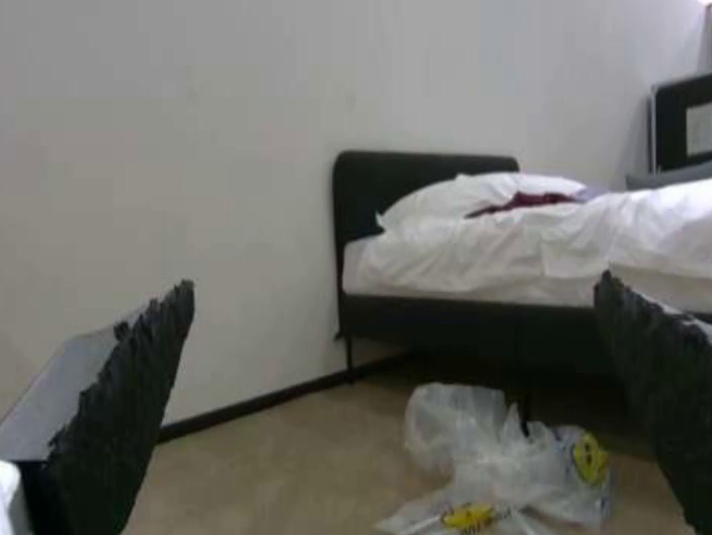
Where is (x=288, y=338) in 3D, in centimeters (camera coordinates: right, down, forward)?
(-28.5, 22.9, 208.0)

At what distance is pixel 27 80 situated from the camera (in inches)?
61.58

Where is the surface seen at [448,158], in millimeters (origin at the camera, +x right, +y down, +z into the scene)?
(494, -434, 2643)

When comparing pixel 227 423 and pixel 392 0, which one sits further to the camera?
pixel 392 0

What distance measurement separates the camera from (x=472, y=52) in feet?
9.342

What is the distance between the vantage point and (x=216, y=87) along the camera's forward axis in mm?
1932

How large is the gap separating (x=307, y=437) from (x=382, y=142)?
1199 mm

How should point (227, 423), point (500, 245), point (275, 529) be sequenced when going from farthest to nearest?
point (227, 423)
point (500, 245)
point (275, 529)

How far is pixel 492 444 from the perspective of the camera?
1173mm

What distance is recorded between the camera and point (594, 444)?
1.167 meters

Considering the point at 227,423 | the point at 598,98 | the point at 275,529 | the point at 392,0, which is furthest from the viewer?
the point at 598,98

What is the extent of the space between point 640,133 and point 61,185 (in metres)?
4.214

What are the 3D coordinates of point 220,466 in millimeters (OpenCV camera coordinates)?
(-431, 476, 1542)

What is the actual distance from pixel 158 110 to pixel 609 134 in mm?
3343

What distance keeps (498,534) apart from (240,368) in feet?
3.913

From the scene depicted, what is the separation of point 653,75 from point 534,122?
1.867 metres

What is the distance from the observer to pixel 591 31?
3662mm

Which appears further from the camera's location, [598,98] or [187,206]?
[598,98]

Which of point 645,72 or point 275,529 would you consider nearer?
point 275,529

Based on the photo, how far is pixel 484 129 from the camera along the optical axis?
2898mm

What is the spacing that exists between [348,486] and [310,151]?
119.9cm

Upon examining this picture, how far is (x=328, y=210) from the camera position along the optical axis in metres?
2.225

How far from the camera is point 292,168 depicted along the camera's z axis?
2122 millimetres
